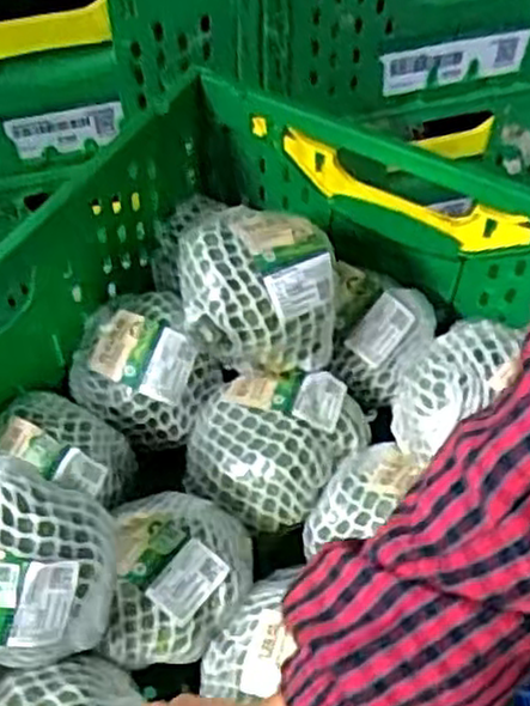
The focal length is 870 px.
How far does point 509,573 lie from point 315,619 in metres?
0.087

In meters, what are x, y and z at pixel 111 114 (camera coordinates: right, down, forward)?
(-0.156, -0.239, 0.907)

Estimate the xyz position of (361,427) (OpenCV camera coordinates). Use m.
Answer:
(0.075, 0.059, 0.688)

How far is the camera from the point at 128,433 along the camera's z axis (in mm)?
714

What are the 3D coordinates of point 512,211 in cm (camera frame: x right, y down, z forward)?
(18.4, -10.4, 68.0)

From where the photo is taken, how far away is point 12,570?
1.618ft

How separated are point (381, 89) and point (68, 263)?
0.450m

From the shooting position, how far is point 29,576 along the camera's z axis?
1.604 feet

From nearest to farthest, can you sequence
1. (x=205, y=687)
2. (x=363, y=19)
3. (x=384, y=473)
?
1. (x=205, y=687)
2. (x=384, y=473)
3. (x=363, y=19)

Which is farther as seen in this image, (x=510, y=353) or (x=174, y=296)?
(x=174, y=296)

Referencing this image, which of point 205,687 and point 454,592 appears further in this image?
point 205,687

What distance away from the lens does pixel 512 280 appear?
73.0 centimetres

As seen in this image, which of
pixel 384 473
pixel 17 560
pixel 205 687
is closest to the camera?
pixel 17 560

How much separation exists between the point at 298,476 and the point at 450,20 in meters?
0.562

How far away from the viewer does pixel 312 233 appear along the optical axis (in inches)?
26.13

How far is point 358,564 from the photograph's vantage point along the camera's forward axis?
0.378 m

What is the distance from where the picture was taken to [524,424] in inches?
12.81

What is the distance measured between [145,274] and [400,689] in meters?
0.525

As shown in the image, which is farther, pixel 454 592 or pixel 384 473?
pixel 384 473

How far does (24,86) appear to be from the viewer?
2.836ft

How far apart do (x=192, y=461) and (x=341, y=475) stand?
11.8cm

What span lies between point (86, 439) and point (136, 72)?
1.336 feet

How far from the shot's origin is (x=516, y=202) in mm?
674
